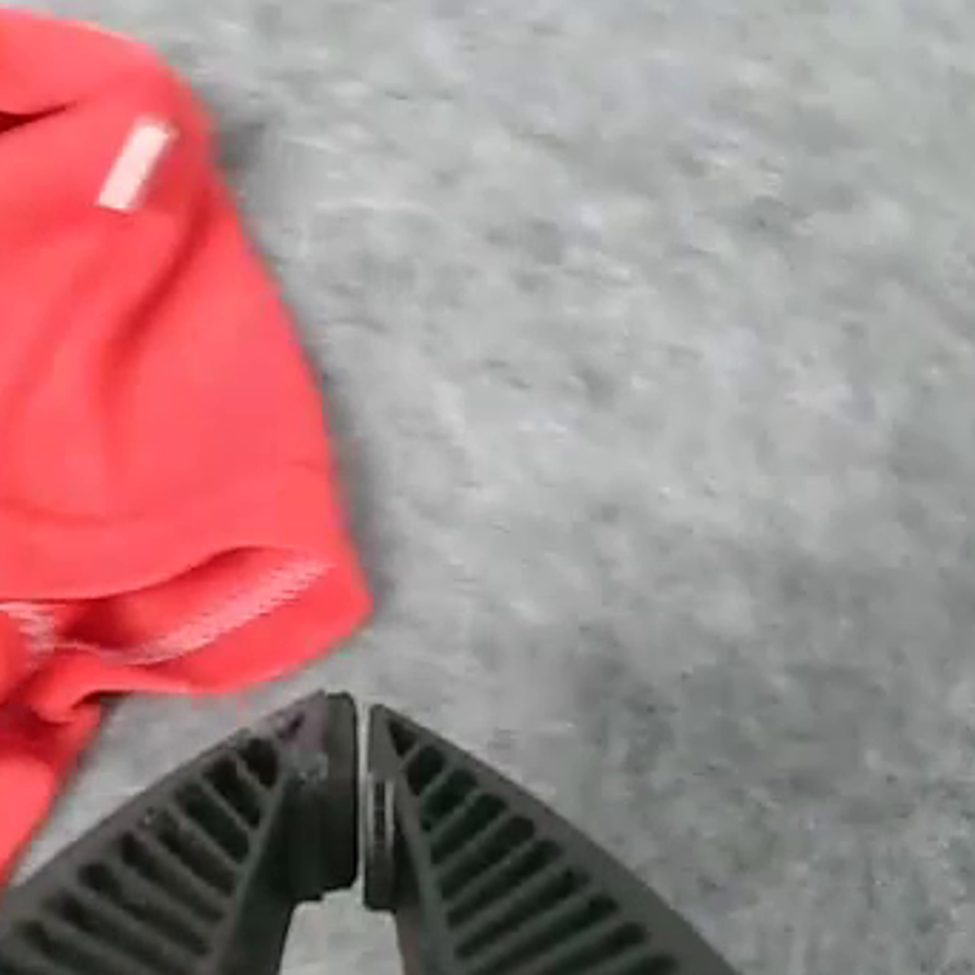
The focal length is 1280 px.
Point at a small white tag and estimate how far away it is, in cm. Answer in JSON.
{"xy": [149, 135], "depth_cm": 21.4}
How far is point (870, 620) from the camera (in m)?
0.21
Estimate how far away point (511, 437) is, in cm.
22.3
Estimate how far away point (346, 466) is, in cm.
22.0
